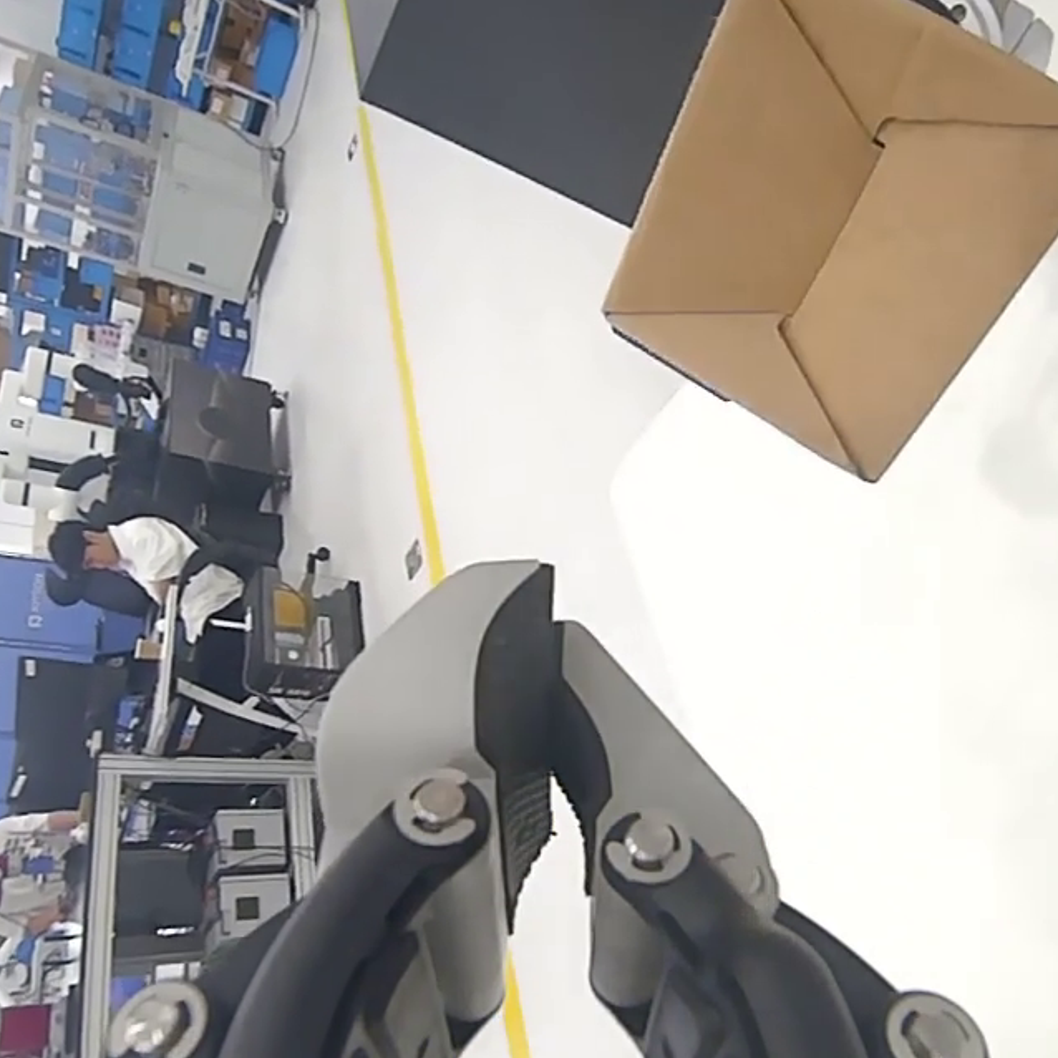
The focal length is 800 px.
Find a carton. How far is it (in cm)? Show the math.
Location: (858, 206)
Edges: (677, 116), (1005, 308)
Size in the image = √((1005 − 677)² + (308 − 116)²) = 380 px
Actual size ≈ 8.2 cm
Distance = focal length × actual size ÷ size in the image = 800 × 8.2 ÷ 380 = 17.3 cm
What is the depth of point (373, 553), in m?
3.21
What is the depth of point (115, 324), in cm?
551.3
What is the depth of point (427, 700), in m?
0.10
